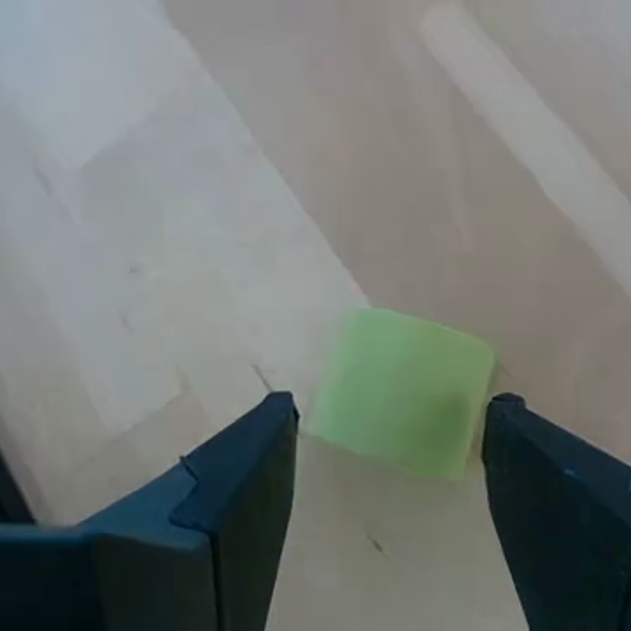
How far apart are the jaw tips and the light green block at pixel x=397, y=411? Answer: 1.6 cm
